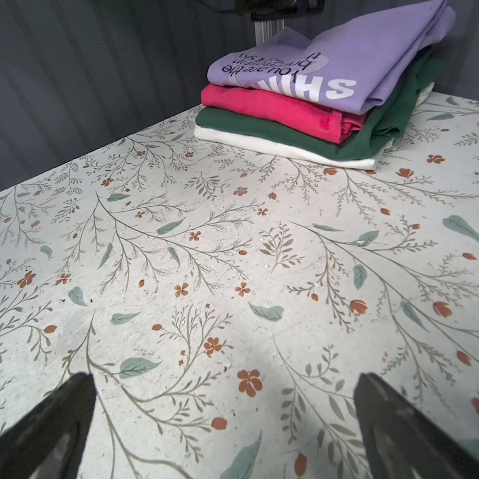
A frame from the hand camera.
the white cloth at pixel column 240, row 140 left-right relation to gripper: Right.
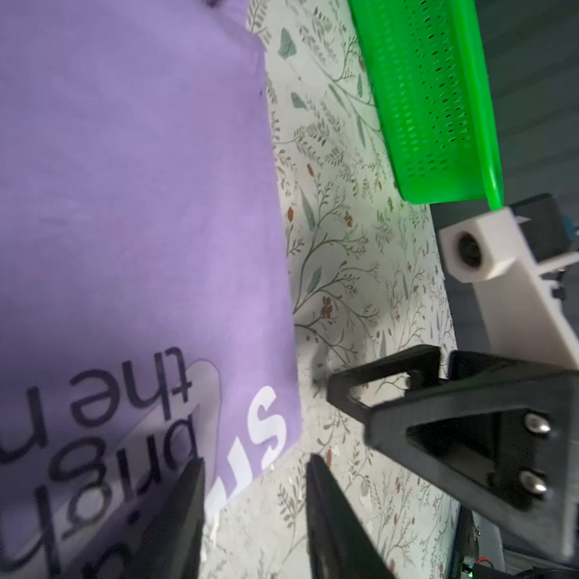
the green basket at pixel column 419, row 37 left-right relation to gripper: Right.
